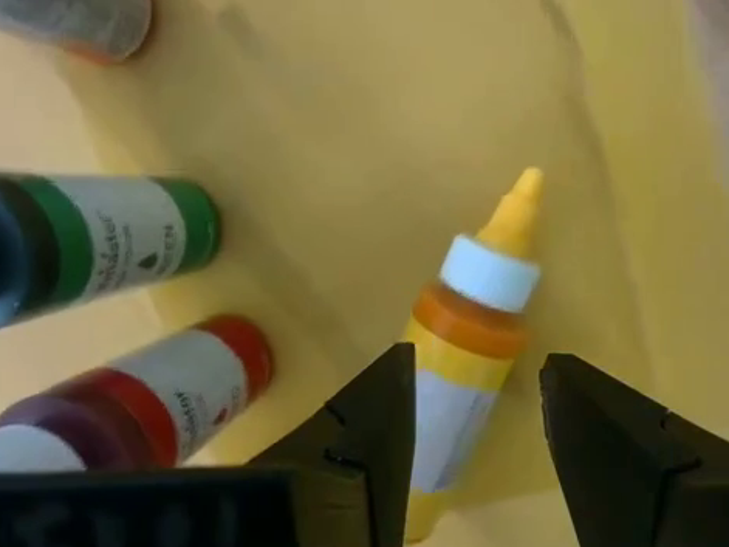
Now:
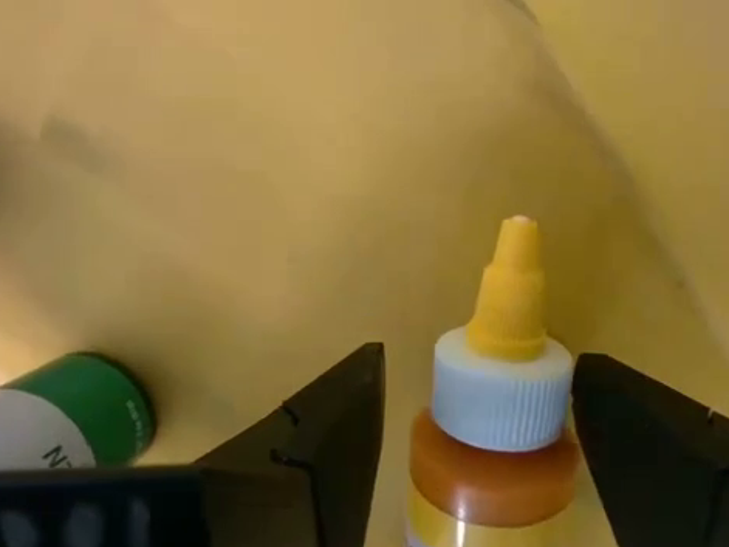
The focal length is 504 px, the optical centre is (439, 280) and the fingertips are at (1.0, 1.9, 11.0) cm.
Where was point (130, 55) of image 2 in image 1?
out of view
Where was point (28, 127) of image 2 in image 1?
[209, 3]
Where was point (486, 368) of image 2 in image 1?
[486, 253]
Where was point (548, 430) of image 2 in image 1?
[516, 301]
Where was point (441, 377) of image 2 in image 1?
[454, 252]
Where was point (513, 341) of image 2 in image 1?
[507, 246]
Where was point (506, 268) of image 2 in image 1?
[518, 199]
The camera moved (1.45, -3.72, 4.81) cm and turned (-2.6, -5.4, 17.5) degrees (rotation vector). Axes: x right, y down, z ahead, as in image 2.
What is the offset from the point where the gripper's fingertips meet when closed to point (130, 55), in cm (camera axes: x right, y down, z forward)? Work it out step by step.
Match in image 1: out of view, so can't triangulate
Depth ≈ 11.2 cm
Right of the camera ≈ -7.0 cm
Down from the camera ≈ -5.1 cm
From the fingertips = (right, down, depth) - fingertips = (-7.0, -5.1, 11.2) - (1.0, 1.9, 11.0) = (-8.0, -7.0, 0.2) cm
Between the fingers? no
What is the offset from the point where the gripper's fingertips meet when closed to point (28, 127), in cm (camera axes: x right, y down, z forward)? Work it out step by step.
Match in image 1: (209, 3)
Lens distortion: small
With the camera's turn undone = (209, 3) rotated by (2.6, 5.4, -17.5) degrees = (186, 60)
Shift in x = 186 - 28 = 158 px
Pixels from centre = 186 - 439 = -253 px
Depth = (focal length × move right - pixels from centre × move ahead) / shift = (504 × 1.45 - (-253) × 4.81) / 158 = (730.8 - (-1216.93)) / 158 = 1947.73 / 158 = 12.3 cm
Right of the camera ≈ -10.2 cm
Down from the camera ≈ -3.8 cm
From the fingertips = (right, down, depth) - fingertips = (-10.2, -3.8, 12.3) - (1.0, 1.9, 11.0) = (-11.2, -5.7, 1.3) cm
Between the fingers? no
